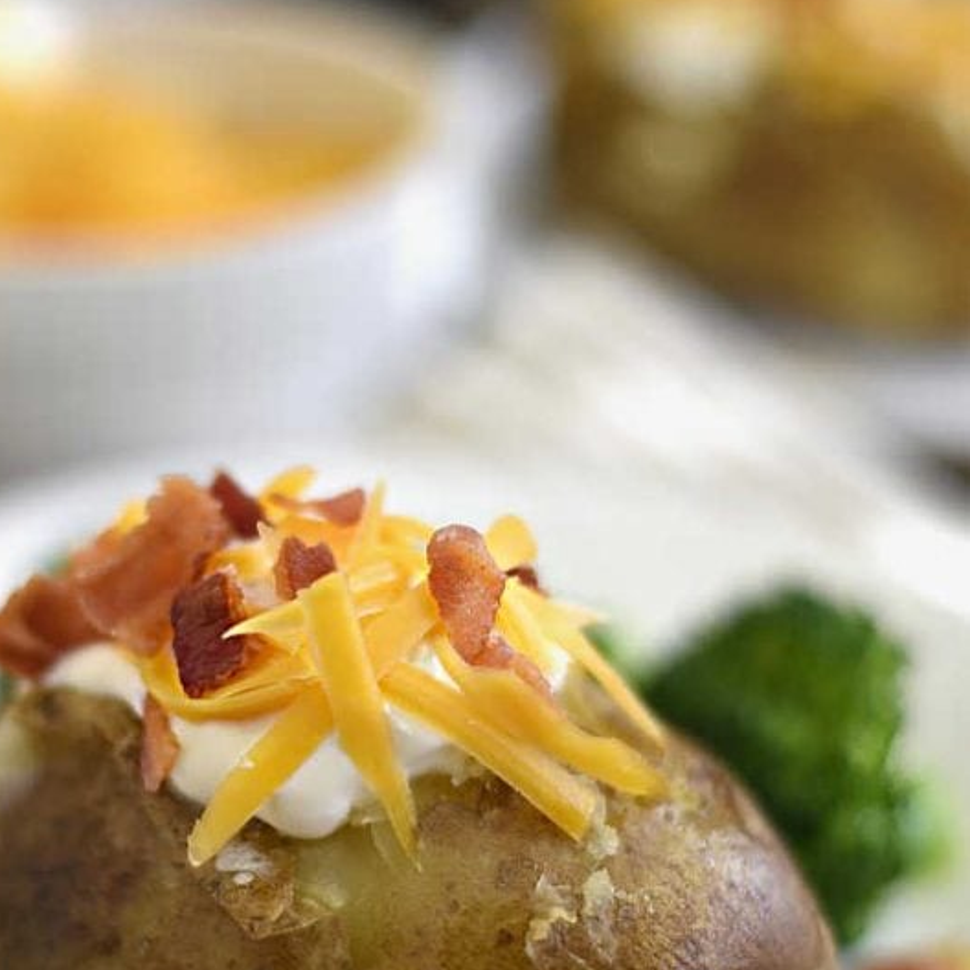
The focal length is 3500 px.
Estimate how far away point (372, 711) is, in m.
0.423
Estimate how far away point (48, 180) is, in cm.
66.8
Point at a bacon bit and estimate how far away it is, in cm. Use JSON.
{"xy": [151, 564], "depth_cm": 45.2}
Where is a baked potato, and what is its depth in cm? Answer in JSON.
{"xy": [405, 963], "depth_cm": 42.6}
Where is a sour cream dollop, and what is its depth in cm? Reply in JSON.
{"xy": [237, 735], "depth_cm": 43.2}
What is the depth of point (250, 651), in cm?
43.3
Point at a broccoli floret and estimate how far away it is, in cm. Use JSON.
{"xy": [811, 741], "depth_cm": 50.5}
